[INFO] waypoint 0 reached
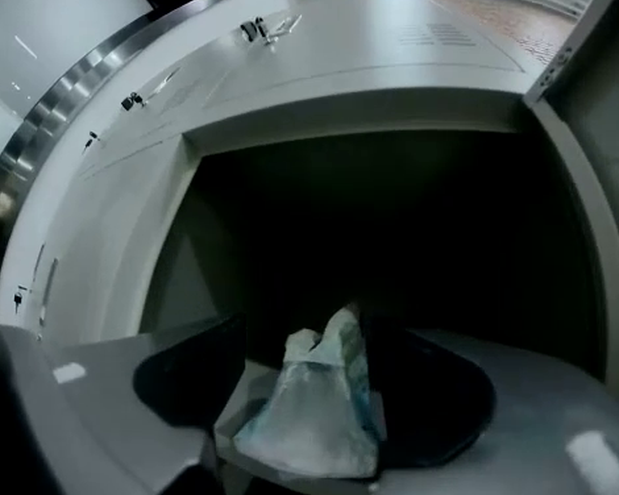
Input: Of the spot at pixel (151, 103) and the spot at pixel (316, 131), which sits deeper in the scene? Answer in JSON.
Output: {"value": "spot at pixel (151, 103)"}
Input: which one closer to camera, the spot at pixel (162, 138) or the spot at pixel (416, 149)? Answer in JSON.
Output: {"value": "spot at pixel (416, 149)"}
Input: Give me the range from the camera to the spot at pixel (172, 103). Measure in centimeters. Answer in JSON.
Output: {"value_cm": 18.2}
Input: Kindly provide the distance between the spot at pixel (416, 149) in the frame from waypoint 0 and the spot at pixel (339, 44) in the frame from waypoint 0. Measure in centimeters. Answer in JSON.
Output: {"value_cm": 12.2}
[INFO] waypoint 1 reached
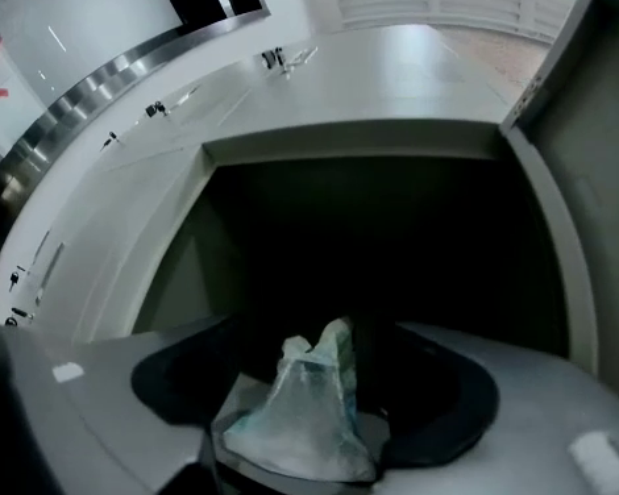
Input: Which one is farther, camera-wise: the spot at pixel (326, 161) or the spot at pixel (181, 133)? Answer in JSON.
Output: {"value": "spot at pixel (181, 133)"}
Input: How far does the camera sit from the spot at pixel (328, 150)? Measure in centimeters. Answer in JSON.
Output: {"value_cm": 13.6}
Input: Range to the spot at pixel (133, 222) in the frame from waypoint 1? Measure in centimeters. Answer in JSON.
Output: {"value_cm": 13.6}
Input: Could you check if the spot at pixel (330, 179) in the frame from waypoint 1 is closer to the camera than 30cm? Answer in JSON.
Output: {"value": true}
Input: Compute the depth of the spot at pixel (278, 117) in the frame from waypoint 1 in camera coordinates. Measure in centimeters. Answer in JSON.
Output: {"value_cm": 14.4}
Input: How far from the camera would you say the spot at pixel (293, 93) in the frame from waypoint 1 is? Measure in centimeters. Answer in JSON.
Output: {"value_cm": 16.3}
